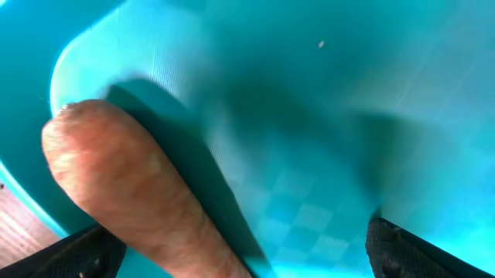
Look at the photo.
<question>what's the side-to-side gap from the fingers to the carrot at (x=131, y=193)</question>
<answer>left by 3.4cm</answer>
